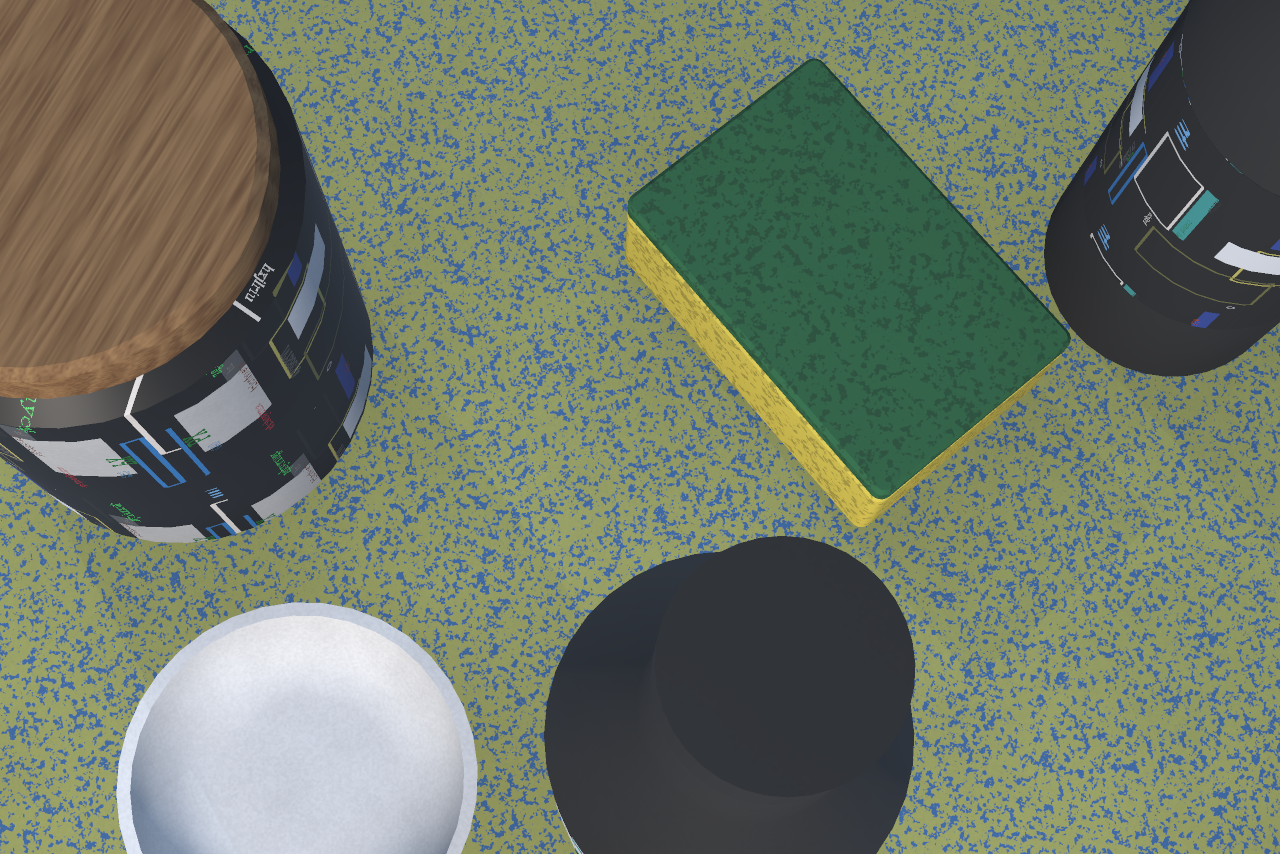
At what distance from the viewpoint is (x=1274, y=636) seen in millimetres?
456

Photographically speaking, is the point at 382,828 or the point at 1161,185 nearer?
the point at 1161,185

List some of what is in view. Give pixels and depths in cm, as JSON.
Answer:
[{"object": "bottle", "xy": [736, 708], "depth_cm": 21.9}]

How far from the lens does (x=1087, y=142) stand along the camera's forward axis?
0.48m

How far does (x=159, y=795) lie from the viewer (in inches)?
16.97

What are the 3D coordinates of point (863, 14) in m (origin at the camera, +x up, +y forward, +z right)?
(0.106, 0.493, 0.057)

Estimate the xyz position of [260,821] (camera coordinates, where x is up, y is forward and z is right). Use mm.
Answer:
(-90, 436, -86)

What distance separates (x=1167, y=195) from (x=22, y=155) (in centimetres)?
22.2

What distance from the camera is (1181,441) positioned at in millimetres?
467

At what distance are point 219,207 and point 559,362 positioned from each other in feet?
0.49

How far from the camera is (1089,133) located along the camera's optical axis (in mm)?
486

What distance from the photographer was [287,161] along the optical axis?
35.1 centimetres

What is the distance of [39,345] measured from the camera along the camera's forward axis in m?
0.32

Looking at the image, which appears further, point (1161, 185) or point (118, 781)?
point (118, 781)

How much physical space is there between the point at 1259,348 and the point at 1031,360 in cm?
7.8

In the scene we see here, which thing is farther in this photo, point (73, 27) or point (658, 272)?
point (658, 272)

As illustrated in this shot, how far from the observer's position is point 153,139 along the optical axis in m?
0.33

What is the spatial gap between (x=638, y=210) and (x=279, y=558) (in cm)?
11.9
